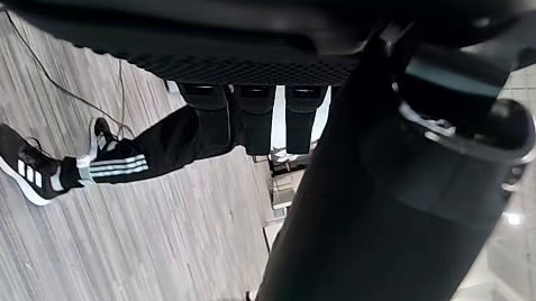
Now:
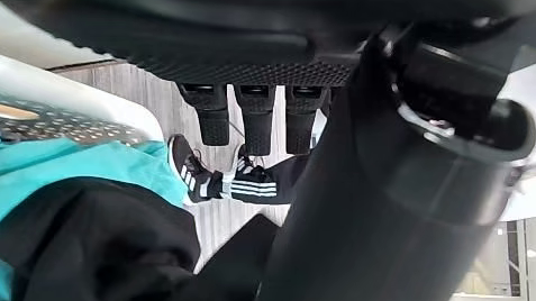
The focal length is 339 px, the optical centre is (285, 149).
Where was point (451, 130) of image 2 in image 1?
on the gripper
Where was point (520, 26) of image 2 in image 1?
on the gripper
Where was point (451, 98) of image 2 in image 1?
on the gripper
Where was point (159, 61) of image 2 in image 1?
on the gripper
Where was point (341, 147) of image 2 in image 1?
on the gripper
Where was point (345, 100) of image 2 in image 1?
on the gripper
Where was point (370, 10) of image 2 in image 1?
on the gripper
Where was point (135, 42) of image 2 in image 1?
on the gripper
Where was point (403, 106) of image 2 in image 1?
on the gripper
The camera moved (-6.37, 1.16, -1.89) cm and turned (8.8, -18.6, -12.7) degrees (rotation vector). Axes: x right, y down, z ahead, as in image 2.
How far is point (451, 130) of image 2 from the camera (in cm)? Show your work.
In image 1: it moves with the camera, so can't triangulate
Depth ≈ 5.5 cm
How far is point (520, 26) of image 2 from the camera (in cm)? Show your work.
In image 1: it moves with the camera, so can't triangulate
Depth ≈ 5.4 cm
